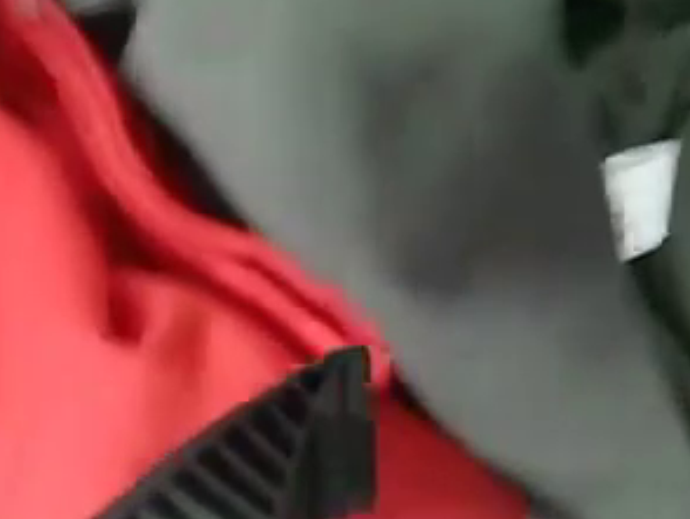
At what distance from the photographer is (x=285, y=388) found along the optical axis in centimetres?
12.3

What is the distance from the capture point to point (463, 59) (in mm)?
115

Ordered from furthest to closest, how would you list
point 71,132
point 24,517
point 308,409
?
point 71,132
point 24,517
point 308,409

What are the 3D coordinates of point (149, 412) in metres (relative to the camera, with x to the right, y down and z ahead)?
(-0.026, 0.021, 0.148)

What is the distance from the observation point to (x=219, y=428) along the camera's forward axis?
0.115m

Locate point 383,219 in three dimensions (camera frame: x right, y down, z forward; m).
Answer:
(0.005, -0.005, 0.133)

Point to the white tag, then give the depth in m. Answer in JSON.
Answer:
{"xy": [639, 203], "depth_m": 0.129}

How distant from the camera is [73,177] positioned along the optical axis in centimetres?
16.9

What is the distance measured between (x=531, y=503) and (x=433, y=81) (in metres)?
0.084

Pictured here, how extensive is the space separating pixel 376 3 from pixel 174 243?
56 mm

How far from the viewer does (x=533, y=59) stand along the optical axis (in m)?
0.112

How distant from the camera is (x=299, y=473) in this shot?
0.363ft

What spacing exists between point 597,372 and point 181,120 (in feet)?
0.235

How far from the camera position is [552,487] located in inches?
6.50

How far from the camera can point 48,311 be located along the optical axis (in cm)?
15.7

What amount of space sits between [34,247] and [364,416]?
0.065m

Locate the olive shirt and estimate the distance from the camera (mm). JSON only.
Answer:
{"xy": [484, 31], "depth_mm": 113}

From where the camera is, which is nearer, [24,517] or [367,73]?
[367,73]

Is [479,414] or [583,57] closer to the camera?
[583,57]
